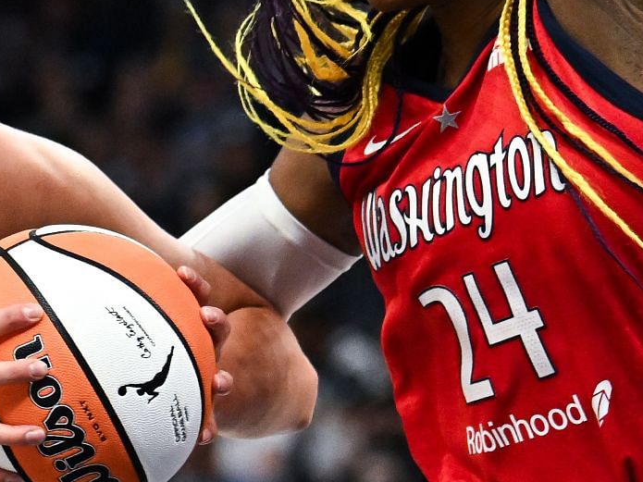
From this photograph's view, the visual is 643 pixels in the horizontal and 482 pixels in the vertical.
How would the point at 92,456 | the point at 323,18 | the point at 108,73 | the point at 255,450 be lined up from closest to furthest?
the point at 92,456 < the point at 323,18 < the point at 255,450 < the point at 108,73

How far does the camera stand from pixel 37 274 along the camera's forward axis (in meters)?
3.06

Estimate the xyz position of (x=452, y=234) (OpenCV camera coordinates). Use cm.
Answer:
(20, -1, 314)

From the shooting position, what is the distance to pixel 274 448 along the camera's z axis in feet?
31.0

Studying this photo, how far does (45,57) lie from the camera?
13.2 metres

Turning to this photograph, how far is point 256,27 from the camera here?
3676mm

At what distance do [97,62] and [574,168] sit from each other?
1057cm

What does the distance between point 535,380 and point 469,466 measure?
0.77ft

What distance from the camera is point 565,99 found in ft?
9.93

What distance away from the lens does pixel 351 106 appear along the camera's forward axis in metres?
3.47

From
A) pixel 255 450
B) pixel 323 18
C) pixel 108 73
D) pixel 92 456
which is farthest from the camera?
pixel 108 73

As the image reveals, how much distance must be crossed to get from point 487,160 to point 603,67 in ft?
0.79

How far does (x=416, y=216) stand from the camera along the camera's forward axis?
10.6 ft

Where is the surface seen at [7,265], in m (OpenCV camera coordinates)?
(-0.48, 0.04, 3.07)

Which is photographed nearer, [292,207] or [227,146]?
[292,207]

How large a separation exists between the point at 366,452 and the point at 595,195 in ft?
19.3

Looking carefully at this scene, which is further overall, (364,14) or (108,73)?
(108,73)

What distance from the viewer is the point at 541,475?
3.14 meters

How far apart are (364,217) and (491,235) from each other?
361 mm

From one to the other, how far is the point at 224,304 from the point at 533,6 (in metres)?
0.99

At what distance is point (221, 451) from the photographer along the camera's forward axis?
987 centimetres

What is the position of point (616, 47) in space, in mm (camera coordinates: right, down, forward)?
(425, -280, 2977)

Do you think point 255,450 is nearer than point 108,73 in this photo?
Yes
